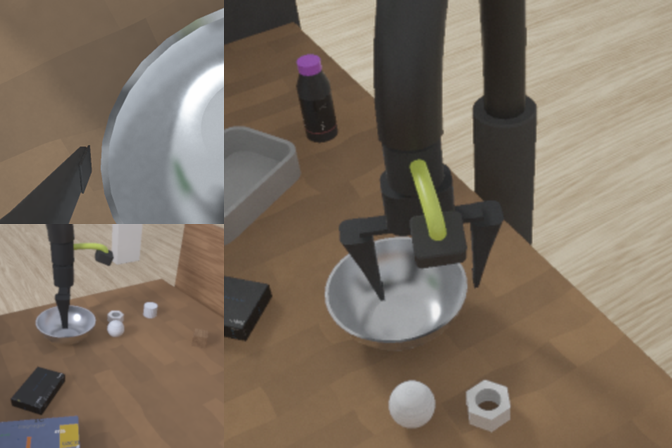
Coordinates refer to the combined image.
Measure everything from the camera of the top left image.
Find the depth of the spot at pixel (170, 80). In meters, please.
roughly 0.174 meters

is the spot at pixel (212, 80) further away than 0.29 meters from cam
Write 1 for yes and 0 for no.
0

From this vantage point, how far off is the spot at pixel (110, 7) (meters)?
roughly 0.184 meters

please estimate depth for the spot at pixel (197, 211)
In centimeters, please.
roughly 20.2 centimeters

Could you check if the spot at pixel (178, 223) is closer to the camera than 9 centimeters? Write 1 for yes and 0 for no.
0

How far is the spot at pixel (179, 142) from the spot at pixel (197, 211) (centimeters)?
roughly 3.9 centimeters

